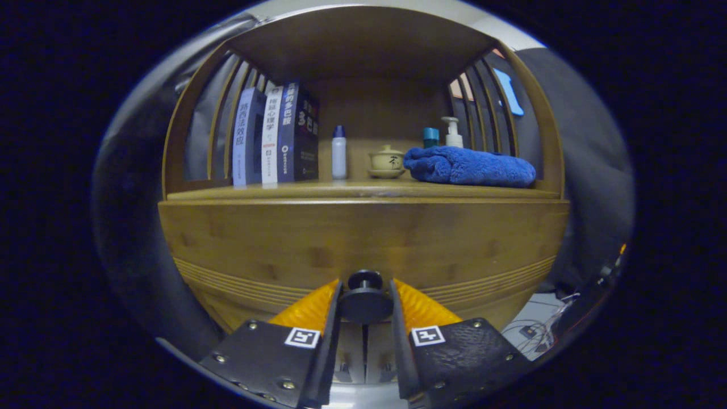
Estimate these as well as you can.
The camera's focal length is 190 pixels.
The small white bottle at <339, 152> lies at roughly 37 centimetres from the camera.
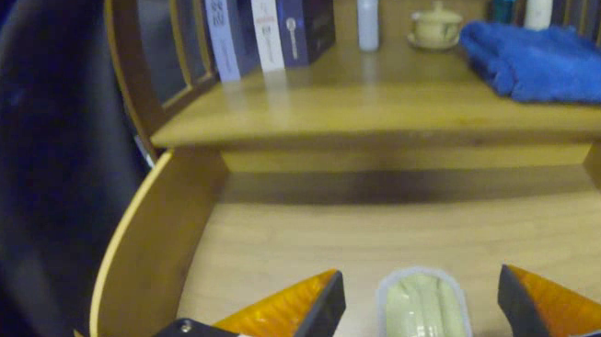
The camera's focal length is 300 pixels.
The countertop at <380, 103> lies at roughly 27 centimetres from the camera.
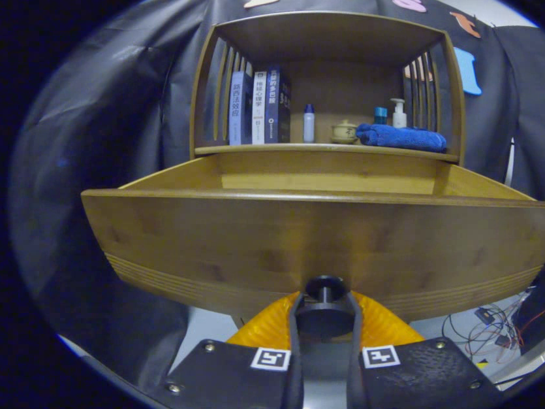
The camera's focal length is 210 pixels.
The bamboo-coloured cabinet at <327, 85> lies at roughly 61 centimetres from the camera.
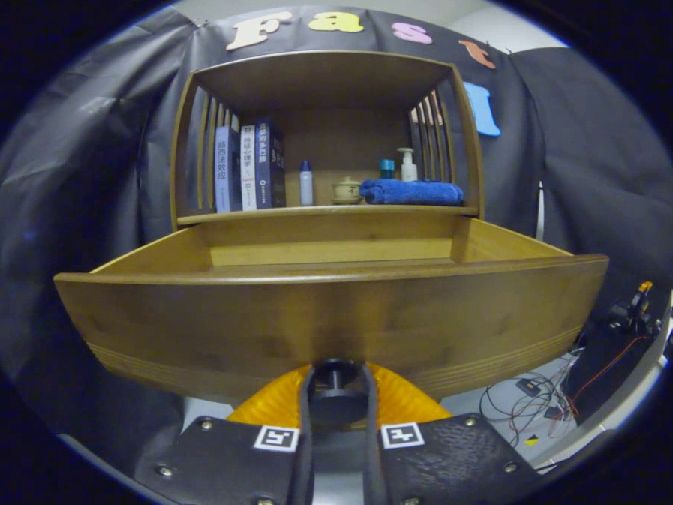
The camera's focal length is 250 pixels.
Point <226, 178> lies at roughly 51 centimetres from the camera.
